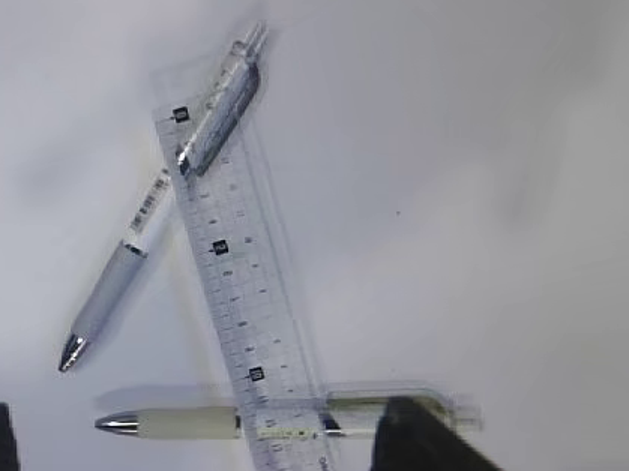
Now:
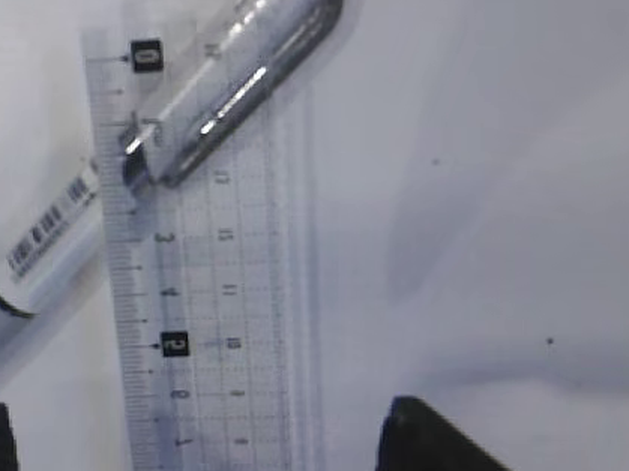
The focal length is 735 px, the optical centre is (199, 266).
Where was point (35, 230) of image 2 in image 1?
[142, 209]
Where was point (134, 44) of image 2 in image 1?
[174, 110]
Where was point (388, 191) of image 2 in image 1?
[301, 155]
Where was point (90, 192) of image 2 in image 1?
[165, 183]
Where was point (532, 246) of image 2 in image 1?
[373, 165]
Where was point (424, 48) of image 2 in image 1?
[299, 88]
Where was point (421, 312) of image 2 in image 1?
[333, 210]
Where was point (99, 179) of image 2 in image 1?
[169, 175]
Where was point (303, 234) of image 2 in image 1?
[268, 184]
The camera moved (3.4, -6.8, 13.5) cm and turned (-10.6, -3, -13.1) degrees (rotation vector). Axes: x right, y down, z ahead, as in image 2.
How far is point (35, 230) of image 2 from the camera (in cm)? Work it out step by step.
In image 1: (142, 209)
Lens distortion: small
Corrected for the turn = (142, 209) rotated by (10.6, 3, 13.1) degrees = (210, 63)
Shift in x = 210 - 35 = 175 px
Pixels from centre = 210 - 199 = 11 px
Depth = (focal length * move right - pixels from centre * move ahead) / shift = (735 * 3.4 - 11 * 13.5) / 175 = (2499 - 148.5) / 175 = 2350.5 / 175 = 13.4 cm
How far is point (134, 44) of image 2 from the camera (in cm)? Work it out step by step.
In image 1: (174, 110)
Lens distortion: small
Corrected for the turn = (174, 110) rotated by (10.6, 3, 13.1) degrees = (266, -36)
Shift in x = 266 - 134 = 132 px
Pixels from centre = 266 - 199 = 67 px
Depth = (focal length * move right - pixels from centre * move ahead) / shift = (735 * 3.4 - 67 * 13.5) / 132 = (2499 - 904.5) / 132 = 1594.5 / 132 = 12.1 cm
